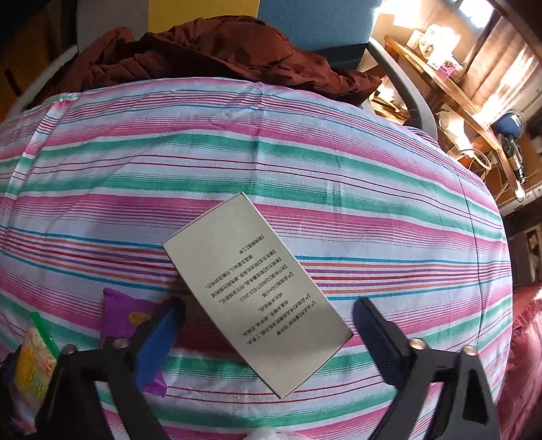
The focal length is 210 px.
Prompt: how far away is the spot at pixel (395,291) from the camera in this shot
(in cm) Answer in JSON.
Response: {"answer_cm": 16}

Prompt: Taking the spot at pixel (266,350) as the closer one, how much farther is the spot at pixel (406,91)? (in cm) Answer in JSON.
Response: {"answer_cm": 28}

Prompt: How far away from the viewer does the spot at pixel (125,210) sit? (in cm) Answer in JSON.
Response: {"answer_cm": 14}

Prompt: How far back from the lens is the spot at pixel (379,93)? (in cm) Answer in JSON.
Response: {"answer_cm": 98}

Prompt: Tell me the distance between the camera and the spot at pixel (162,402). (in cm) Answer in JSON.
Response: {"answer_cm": 10}

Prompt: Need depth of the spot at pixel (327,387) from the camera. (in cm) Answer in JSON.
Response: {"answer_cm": 12}

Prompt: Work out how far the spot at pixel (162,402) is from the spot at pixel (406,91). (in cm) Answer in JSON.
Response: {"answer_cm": 66}

